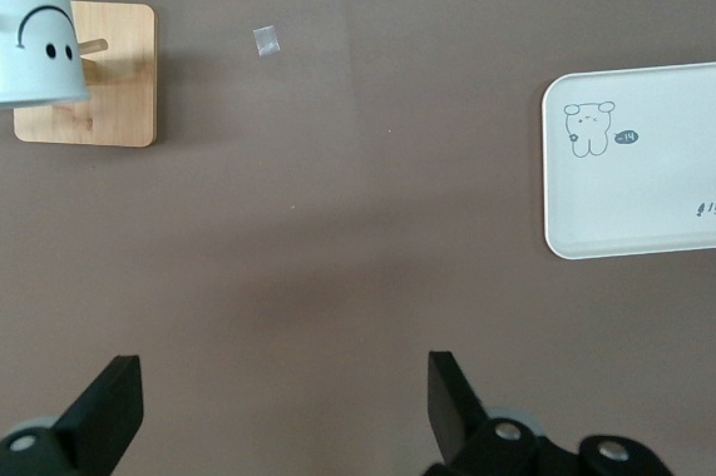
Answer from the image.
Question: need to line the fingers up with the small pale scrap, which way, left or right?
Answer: left

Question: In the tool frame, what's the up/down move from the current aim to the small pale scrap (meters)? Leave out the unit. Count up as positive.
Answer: 0.180

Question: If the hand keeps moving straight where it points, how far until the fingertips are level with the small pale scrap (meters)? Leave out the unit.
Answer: 0.407

